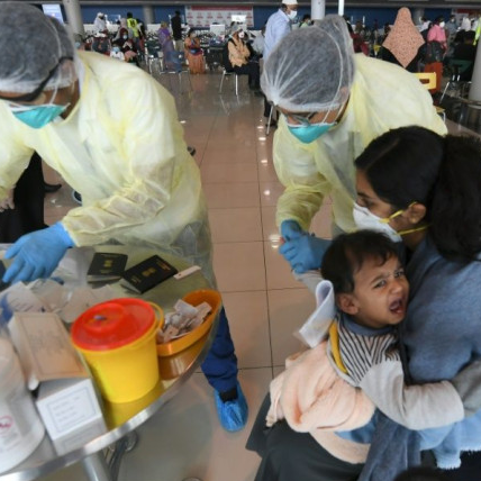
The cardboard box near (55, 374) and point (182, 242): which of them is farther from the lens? That would be point (182, 242).
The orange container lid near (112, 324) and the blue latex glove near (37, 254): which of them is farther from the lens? That would be the blue latex glove.
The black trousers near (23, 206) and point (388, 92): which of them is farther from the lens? That would be the black trousers near (23, 206).
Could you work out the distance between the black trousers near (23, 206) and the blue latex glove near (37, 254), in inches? I'd say 45.0 inches.
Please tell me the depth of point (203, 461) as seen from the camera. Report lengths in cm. I'd estimate 161.1 centimetres.
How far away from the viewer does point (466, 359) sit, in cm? Looks like 98.0 centimetres.
